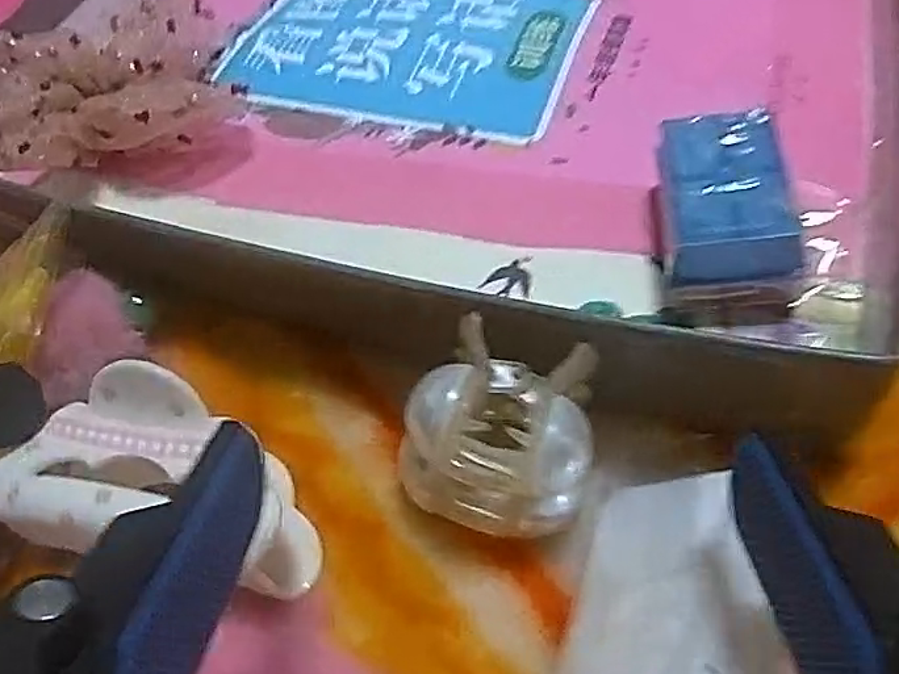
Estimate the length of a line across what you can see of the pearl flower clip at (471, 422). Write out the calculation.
True size ≈ 3.5 cm
Endpoints: (405, 404), (592, 455)
Size in the image = √((592 - 405)² + (455 - 404)²) = 194 px
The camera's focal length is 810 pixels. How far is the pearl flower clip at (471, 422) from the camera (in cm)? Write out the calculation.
Distance = focal length × true size / size in the image = 810 × 3.5 / 194 = 14.6 cm
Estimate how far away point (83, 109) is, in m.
0.228
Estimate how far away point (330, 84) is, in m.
0.255
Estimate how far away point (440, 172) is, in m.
0.224
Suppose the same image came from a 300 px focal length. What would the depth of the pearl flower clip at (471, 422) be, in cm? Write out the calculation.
Distance = focal length × true size / size in the image = 300 × 3.5 / 194 = 5.4 cm
